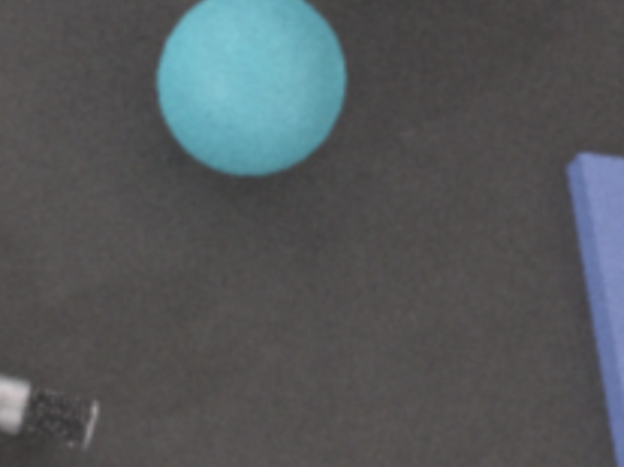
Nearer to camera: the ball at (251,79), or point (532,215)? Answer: The ball at (251,79)
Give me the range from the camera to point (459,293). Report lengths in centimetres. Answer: 25.3 cm
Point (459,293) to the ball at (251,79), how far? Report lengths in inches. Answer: 2.8 in
